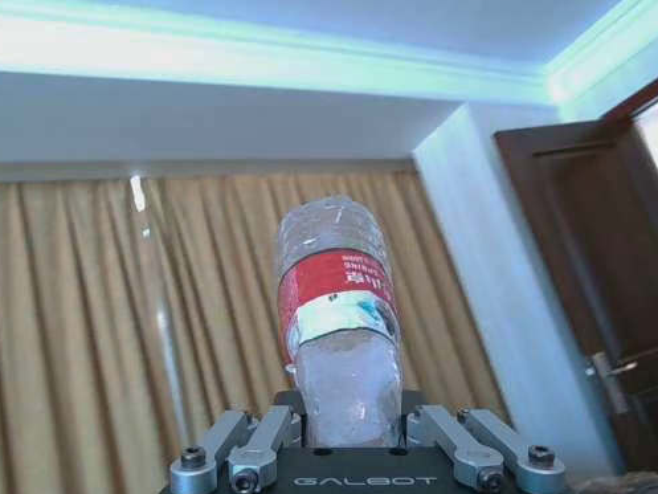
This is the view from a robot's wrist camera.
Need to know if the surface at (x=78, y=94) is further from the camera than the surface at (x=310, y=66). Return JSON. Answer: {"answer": false}
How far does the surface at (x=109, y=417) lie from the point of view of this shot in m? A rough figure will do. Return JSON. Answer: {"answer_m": 2.0}
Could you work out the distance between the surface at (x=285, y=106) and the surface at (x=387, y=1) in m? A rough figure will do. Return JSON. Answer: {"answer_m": 0.6}
